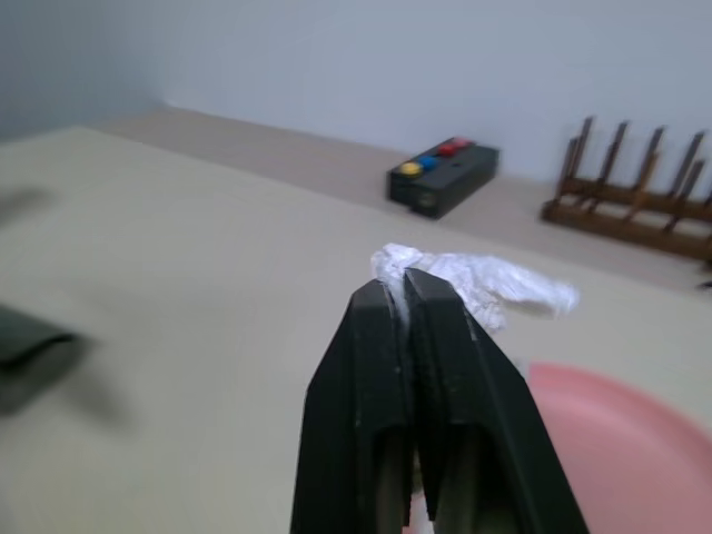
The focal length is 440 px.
How much distance separates the camera from pixel x=91, y=386, in centimeters? 29.3 cm.
If I'm looking through this camera, how far away is pixel x=423, y=218, in centimeters? Its depth is about 51.0 cm.
Report the depth value at pixel x=665, y=221. (Unit: centimeters) 49.8 cm or so.
Let me know whether pixel x=549, y=168 is farther from the camera than 80 cm. (Y/N) N.
How distant is pixel x=590, y=211 from pixel x=690, y=241, in centimeters? Best guess: 9.7 cm.
Depth check: is pixel x=654, y=468 in front of pixel x=590, y=211 from the camera's point of view? (Y/N) Y.
